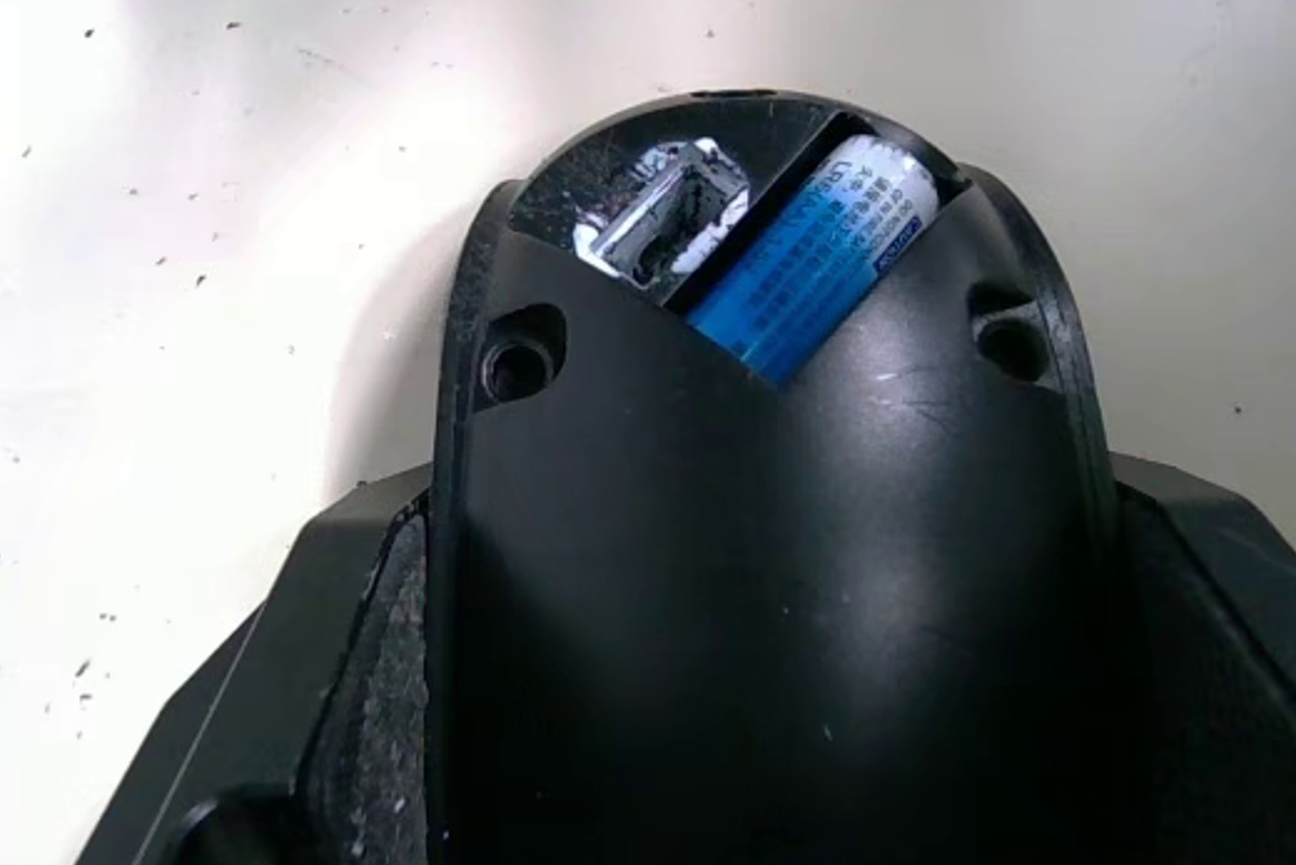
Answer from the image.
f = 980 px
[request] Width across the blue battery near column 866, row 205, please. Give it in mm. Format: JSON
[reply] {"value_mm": 10}
